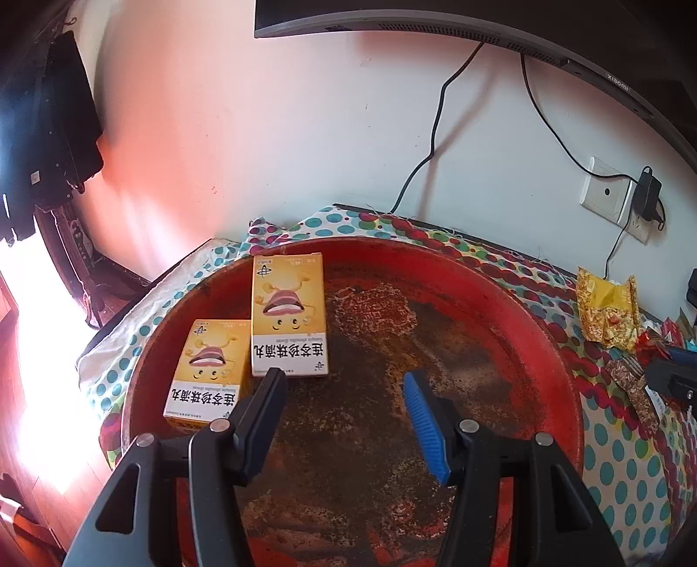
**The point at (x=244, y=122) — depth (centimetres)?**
Maybe 42.4 cm.

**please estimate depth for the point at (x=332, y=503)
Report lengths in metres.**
Roughly 0.125 m from the viewpoint.

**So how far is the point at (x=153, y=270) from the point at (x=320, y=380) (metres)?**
About 1.179 m apart.

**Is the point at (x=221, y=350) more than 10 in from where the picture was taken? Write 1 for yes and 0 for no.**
0

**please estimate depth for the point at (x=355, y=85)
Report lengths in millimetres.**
It's roughly 319 mm from the lens.

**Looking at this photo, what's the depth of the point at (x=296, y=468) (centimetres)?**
Roughly 14.2 cm from the viewpoint.

